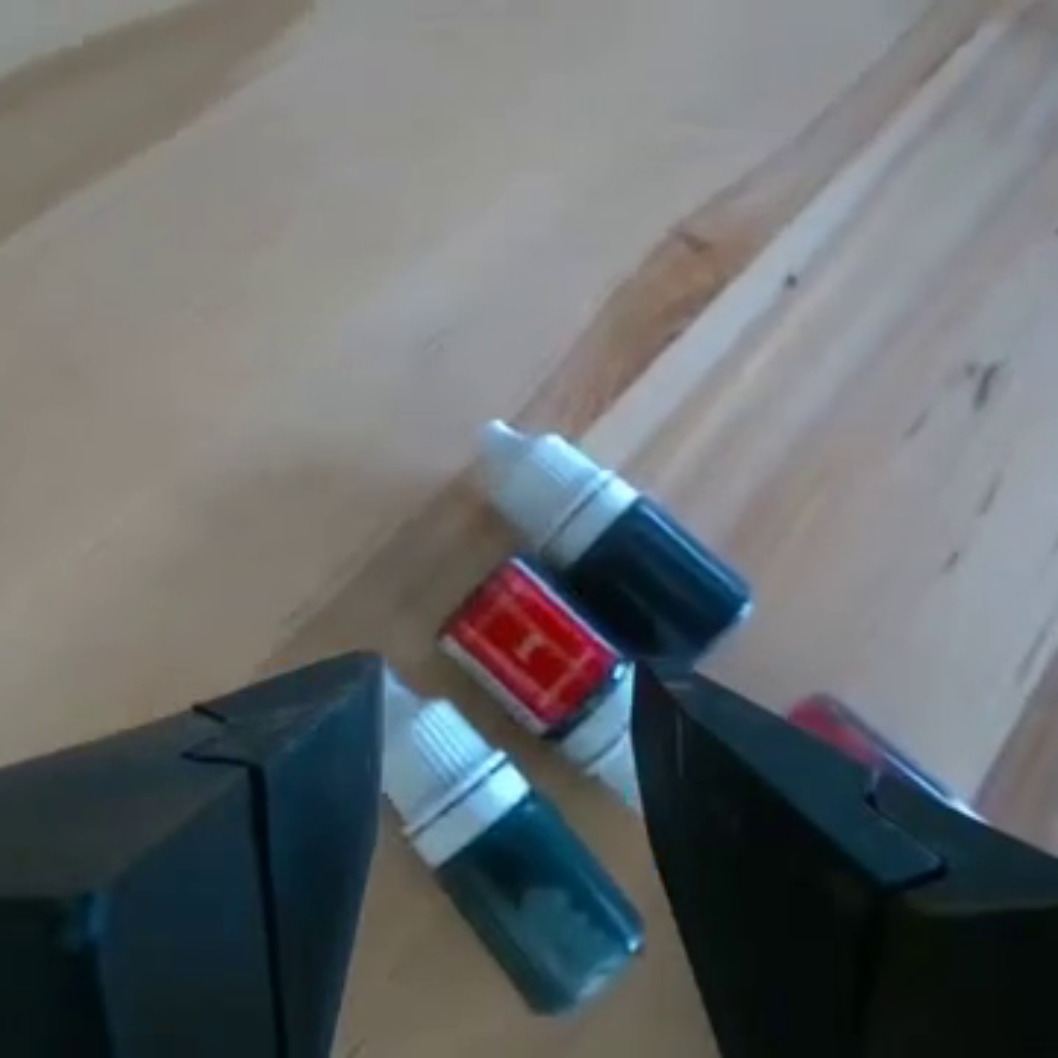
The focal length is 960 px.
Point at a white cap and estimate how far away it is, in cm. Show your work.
Position in the image: (551, 489)
Edge pixels: (513, 525), (572, 444)
Size in pixels = √((572 − 513)² + (525 − 444)²) = 100 px
Physical size ≈ 1.5 cm
Depth = focal length × physical size / size in pixels = 960 × 1.5 / 100 = 14.4 cm
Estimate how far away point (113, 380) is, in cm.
15.4
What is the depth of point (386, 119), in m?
0.186
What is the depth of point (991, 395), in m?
0.188
